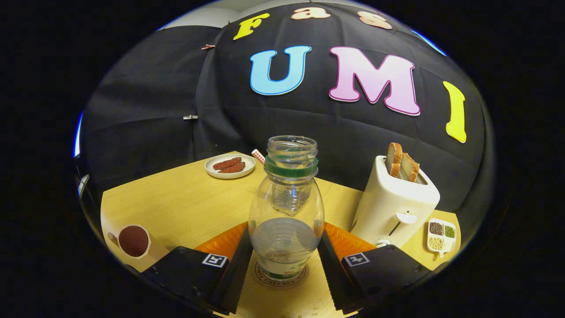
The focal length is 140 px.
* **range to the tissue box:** not found
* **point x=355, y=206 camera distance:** 34.8cm
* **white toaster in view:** true
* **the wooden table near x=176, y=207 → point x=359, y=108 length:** 66.9cm
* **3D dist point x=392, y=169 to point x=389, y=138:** 30.0cm
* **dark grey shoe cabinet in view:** false
